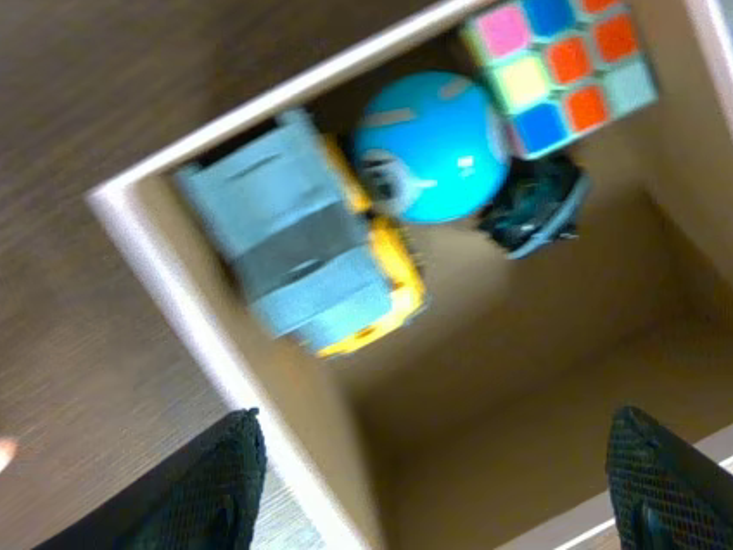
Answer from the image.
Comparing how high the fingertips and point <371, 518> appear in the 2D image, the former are higher.
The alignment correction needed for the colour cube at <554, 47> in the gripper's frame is 0.042 m to the right and 0.045 m up.
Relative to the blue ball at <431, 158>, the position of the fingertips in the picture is lower.
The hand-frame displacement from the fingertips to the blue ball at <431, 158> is 0.003 m to the left, 0.010 m up and 0.123 m forward.
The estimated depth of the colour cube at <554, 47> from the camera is 0.205 m.
